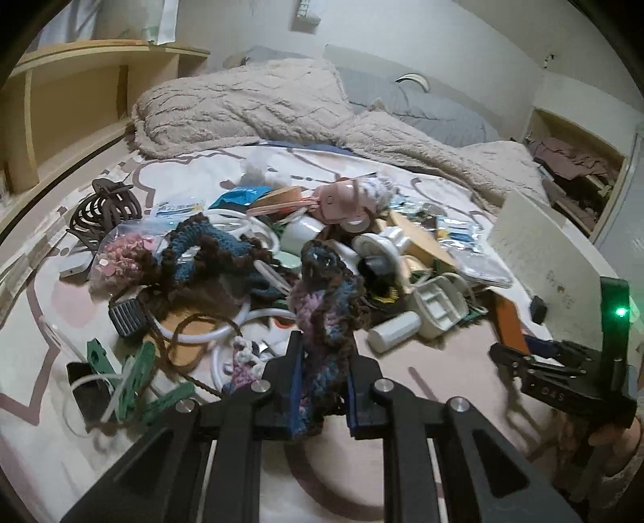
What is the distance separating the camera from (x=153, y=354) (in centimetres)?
11.7

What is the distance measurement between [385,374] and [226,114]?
21.09 inches

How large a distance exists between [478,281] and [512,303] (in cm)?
7.5

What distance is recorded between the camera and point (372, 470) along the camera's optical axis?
0.362 ft

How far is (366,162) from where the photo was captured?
0.466 metres

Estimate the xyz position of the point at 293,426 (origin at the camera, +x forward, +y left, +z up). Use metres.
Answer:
(0.067, 0.008, -0.047)

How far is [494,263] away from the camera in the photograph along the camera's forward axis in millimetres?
232

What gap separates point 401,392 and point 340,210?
0.173 m

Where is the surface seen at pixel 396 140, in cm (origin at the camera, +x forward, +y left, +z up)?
(53.8, -19.3, 34.3)

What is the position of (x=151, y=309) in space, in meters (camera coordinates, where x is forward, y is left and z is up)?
(0.141, 0.115, -0.023)

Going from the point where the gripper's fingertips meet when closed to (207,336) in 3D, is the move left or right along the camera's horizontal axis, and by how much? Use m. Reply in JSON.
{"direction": "left", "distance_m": 0.070}

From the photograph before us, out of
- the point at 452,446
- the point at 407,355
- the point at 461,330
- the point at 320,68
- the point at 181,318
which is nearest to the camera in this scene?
the point at 452,446

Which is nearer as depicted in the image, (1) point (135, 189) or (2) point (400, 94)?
(1) point (135, 189)

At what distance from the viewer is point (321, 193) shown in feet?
0.744

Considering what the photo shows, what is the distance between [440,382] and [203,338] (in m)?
0.174

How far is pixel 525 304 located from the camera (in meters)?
0.261

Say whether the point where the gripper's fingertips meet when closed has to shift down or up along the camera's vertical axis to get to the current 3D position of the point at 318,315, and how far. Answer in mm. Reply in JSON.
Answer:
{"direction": "up", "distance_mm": 19}

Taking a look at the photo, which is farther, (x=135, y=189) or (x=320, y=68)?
(x=320, y=68)

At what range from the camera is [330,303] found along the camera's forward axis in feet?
0.337

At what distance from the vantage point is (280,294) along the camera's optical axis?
0.578 feet

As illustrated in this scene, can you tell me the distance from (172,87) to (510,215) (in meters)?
0.758

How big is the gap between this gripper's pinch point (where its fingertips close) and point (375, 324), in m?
0.079

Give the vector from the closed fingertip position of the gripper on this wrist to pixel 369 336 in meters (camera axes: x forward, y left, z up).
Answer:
(0.053, -0.038, -0.012)

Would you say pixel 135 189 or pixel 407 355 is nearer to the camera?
pixel 407 355

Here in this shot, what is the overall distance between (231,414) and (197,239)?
122 millimetres

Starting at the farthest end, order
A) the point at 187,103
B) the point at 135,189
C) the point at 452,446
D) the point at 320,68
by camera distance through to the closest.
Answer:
the point at 320,68
the point at 187,103
the point at 135,189
the point at 452,446

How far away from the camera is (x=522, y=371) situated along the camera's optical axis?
0.479ft
